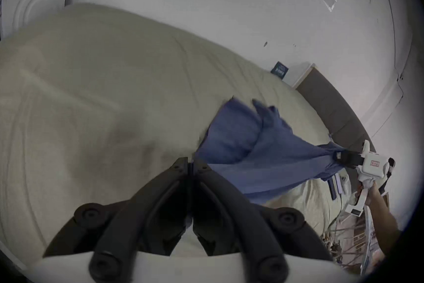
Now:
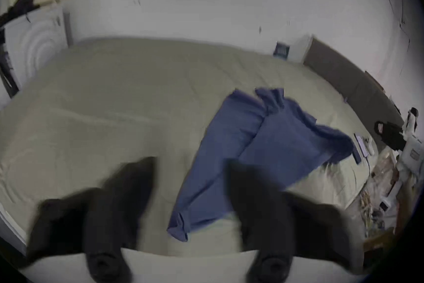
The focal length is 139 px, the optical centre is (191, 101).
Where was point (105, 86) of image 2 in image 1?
[90, 56]
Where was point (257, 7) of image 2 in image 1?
[269, 22]
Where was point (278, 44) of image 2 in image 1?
[278, 63]
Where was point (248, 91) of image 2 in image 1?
[246, 102]
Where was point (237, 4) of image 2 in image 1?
[251, 12]
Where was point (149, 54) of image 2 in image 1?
[148, 34]
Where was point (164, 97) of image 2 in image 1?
[155, 86]
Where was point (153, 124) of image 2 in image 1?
[136, 116]
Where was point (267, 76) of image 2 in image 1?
[264, 92]
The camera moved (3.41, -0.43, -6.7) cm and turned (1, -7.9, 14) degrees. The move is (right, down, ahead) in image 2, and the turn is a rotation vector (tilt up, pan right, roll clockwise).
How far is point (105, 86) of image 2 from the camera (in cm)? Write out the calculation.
In image 1: (90, 56)
Lens distortion: too large to triangulate
Depth by eye ≈ 40.2 cm
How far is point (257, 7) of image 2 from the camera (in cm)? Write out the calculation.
In image 1: (269, 22)
Lens distortion: too large to triangulate
Depth by eye ≈ 84.6 cm
